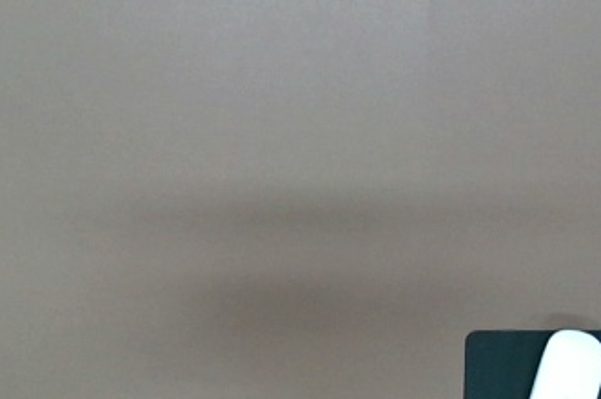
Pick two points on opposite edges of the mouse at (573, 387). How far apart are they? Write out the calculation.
Actual size ≈ 5.9 cm
Endpoints: (537, 377), (597, 395)
Size in the image = √((597 − 537)² + (395 − 377)²) = 63 px
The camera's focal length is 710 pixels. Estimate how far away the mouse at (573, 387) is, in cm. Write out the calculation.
Distance = focal length × actual size / size in the image = 710 × 5.9 / 63 = 66.5 cm
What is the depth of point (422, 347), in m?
0.664
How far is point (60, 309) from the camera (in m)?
0.660
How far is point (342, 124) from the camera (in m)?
0.626
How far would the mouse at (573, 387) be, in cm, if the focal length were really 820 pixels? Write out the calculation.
Distance = focal length × actual size / size in the image = 820 × 5.9 / 63 = 76.8 cm
